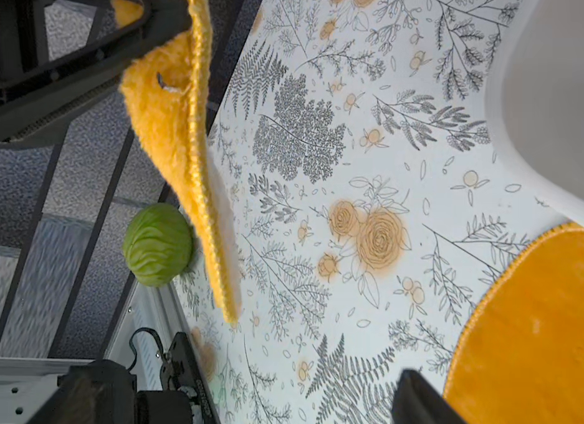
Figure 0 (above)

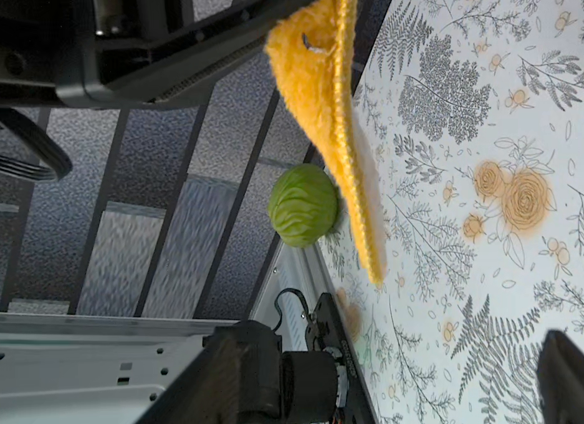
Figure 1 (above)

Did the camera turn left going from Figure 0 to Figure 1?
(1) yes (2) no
1
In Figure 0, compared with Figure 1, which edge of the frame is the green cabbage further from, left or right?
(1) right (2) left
1
